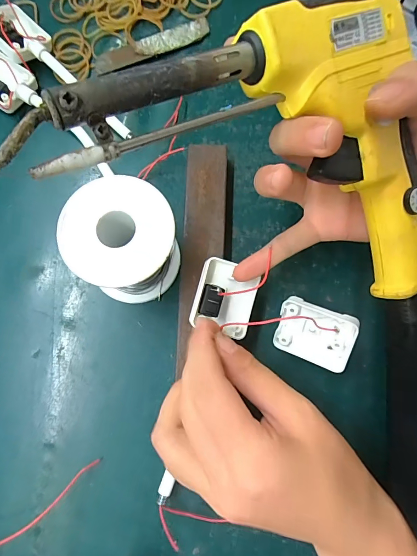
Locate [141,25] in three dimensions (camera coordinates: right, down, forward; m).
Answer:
(-0.057, -0.216, 0.299)

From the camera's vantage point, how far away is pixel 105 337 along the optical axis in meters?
0.246

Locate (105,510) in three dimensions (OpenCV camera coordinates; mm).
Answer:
(-67, 152, 221)

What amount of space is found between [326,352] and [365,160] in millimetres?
120

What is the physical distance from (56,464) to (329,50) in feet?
0.912

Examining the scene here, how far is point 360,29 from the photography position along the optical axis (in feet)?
0.510

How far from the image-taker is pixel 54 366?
0.781 feet

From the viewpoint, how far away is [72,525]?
0.220m

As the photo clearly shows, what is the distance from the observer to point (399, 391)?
1.108 ft

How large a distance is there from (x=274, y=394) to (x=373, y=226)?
0.101m

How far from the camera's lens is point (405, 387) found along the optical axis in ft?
1.105

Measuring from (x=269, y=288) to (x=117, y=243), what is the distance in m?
0.116

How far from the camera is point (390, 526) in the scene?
16.3 cm

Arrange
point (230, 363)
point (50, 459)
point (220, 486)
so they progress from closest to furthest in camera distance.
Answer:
point (220, 486) < point (230, 363) < point (50, 459)

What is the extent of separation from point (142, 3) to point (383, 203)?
27.7 centimetres

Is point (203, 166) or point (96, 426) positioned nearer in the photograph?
point (96, 426)

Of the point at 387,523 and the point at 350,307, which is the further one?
the point at 350,307

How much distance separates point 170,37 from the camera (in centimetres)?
29.2

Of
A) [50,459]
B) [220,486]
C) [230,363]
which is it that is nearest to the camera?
[220,486]

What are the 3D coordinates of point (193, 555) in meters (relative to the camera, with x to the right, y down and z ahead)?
(-0.009, 0.177, 0.217)

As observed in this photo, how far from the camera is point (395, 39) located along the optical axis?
6.57 inches

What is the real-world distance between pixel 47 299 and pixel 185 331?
0.106 meters

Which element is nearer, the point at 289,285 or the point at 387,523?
the point at 387,523
